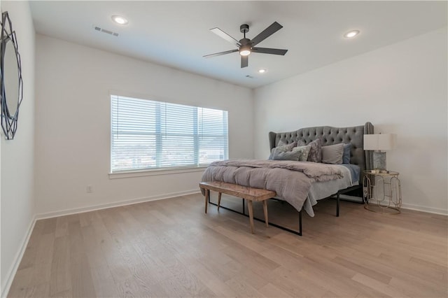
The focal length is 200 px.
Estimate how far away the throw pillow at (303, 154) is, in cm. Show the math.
Edge pixels: (292, 150), (310, 150)
Actual span ~ 32.6 cm
Span in pixels = 310 - 292 = 18 px
Distance = focal length * actual span / span in pixels = 200 * 32.6 / 18 = 362.2 cm
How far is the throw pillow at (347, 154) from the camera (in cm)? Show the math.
Edge pixels: (348, 143), (346, 163)
Actual span ~ 37.5 cm
Span in pixels = sqrt((348 - 346)**2 + (163 - 143)**2) = 20 px
Distance = focal length * actual span / span in pixels = 200 * 37.5 / 20 = 375.0 cm
